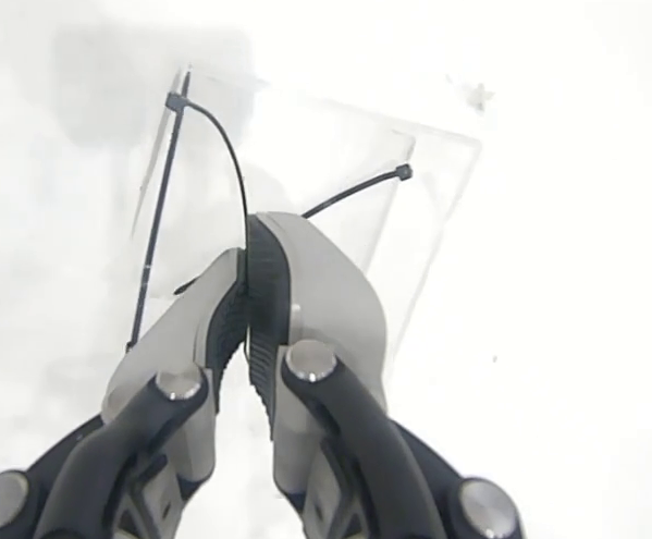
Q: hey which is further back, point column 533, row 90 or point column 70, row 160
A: Point column 533, row 90
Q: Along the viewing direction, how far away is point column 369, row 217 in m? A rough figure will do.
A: 0.19 m
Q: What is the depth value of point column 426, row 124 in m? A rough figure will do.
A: 0.18 m
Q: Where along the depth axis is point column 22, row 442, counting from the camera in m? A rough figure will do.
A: 0.19 m
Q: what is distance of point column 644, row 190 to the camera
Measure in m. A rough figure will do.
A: 0.20 m
